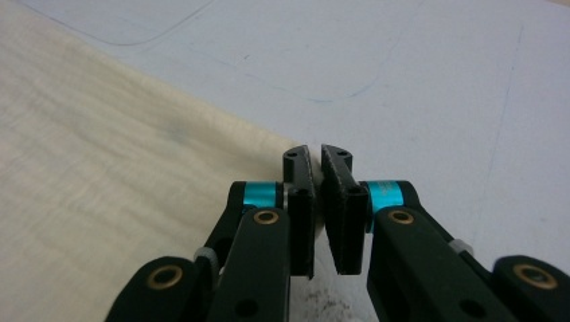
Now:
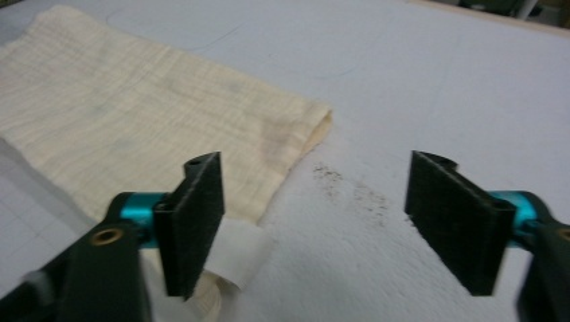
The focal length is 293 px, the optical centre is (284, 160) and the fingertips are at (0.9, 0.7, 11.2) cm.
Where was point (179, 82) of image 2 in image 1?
[89, 118]
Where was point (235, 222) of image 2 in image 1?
out of view
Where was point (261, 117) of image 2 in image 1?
[217, 198]
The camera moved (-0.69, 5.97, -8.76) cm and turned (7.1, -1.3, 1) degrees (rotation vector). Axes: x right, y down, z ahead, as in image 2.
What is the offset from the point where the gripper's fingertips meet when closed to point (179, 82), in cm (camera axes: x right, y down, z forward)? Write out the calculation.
Same point in image 1: (89, 118)
Lens distortion: small
Corrected for the turn = (89, 118) rotated by (-7.1, 1.3, -1) degrees = (100, 158)
Shift in x = 100 - 179 = -79 px
Pixels from centre = 100 - 284 = -184 px
Depth = (focal length * move right - pixels from centre * move ahead) / shift = (293 * (-0.69) - (-184) * (-8.76)) / (-79) = (-202.17 - 1611.84) / (-79) = -1814.01 / (-79) = 23.0 cm
Right of the camera = (x - centre x) * depth / focal length = (179 - 284) * 23.0 / 293 = -8.2 cm
Down from the camera = (y - centre y) * depth / focal length = (82 - 160) * 23.0 / 293 = -6.1 cm
Offset = (right, down, depth) - fingertips = (-8.2, -6.1, 23.0) - (0.9, 0.7, 11.2) = (-9.1, -6.8, 11.8) cm
Between the fingers? no
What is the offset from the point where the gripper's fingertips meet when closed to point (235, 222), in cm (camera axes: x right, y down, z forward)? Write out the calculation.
Same point in image 1: out of view, so can't triangulate
Estimated depth ~ 14.8 cm
Right of the camera = (x - centre x) * depth / focal length = (235 - 284) * 14.8 / 293 = -2.5 cm
Down from the camera = (y - centre y) * depth / focal length = (222 - 160) * 14.8 / 293 = 3.1 cm
Offset = (right, down, depth) - fingertips = (-2.5, 3.1, 14.8) - (0.9, 0.7, 11.2) = (-3.4, 2.4, 3.6) cm
Between the fingers? no
